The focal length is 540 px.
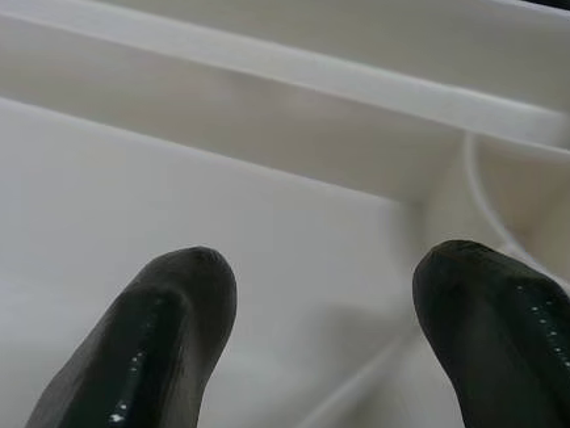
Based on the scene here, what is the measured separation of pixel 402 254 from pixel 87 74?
0.336 feet

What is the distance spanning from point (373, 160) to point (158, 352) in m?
0.10

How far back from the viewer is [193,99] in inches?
5.92

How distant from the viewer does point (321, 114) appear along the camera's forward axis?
0.14m

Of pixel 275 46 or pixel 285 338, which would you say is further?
pixel 275 46

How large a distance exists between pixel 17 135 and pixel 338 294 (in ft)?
0.34

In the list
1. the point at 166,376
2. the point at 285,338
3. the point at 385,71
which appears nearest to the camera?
the point at 166,376

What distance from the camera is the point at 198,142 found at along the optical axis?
0.16 metres

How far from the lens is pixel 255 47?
174 mm

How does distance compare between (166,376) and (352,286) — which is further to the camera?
(352,286)

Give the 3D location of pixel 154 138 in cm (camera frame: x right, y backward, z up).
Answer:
(-3.9, -15.9, 2.2)

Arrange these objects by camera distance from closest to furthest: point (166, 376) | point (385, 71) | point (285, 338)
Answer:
point (166, 376) < point (285, 338) < point (385, 71)

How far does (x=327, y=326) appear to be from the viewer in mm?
120

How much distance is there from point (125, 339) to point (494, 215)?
0.10 m

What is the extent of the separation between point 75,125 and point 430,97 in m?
0.11

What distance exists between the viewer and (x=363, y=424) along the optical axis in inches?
4.16

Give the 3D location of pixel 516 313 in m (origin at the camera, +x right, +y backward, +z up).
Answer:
(0.030, -0.069, -0.013)

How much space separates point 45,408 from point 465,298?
0.197ft

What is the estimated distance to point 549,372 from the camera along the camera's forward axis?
0.200 ft

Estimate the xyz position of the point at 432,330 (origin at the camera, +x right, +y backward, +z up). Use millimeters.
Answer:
(26, -94, -21)

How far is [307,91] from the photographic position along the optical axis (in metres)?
0.14

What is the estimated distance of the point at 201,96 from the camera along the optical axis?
0.15 m
